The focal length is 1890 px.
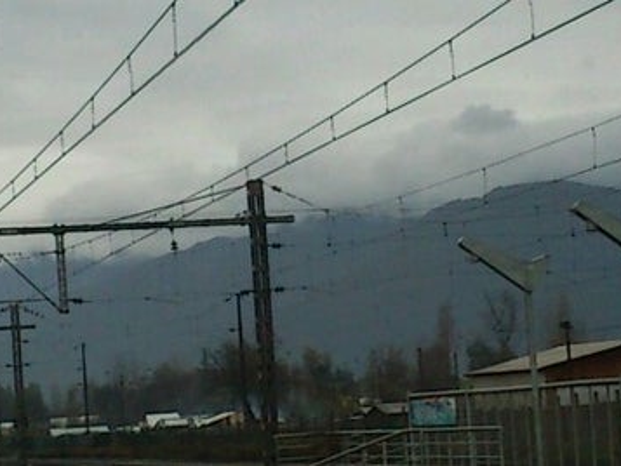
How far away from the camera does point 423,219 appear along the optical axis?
70.1 meters

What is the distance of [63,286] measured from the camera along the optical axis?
53.0 m

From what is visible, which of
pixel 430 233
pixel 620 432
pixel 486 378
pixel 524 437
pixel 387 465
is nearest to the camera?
pixel 620 432

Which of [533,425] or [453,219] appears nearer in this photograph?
[533,425]

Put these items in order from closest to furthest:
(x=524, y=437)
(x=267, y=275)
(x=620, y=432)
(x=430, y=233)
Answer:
(x=620, y=432) → (x=524, y=437) → (x=267, y=275) → (x=430, y=233)

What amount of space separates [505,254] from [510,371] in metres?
38.8

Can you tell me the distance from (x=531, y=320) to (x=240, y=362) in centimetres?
4981

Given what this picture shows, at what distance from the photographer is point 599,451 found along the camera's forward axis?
25.3 meters

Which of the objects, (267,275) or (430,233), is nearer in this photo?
(267,275)

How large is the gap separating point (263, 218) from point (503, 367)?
16892 mm

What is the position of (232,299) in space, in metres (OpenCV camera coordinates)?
(-3.28, 2.81, 79.33)

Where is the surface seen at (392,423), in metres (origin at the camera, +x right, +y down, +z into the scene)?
(2.77, 6.45, 63.90)

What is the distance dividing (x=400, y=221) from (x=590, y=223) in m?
48.0

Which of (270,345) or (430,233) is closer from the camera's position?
(270,345)

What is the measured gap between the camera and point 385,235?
6933cm

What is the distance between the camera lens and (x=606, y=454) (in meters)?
25.0

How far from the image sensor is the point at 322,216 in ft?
211

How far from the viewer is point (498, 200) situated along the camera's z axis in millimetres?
73123

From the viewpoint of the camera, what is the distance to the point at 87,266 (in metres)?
74.8

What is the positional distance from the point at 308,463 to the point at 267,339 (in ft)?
12.7

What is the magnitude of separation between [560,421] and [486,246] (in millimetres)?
4543

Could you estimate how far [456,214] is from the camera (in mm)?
68410

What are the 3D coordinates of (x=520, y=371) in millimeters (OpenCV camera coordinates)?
(6793, 4464, 60817)
